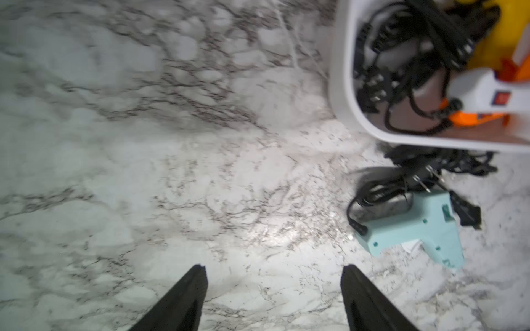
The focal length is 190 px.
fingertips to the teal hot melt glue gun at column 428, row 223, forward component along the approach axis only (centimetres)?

9.3 centimetres

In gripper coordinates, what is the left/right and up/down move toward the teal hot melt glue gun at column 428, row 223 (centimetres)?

Right 17.3 centimetres and down 5.4 centimetres

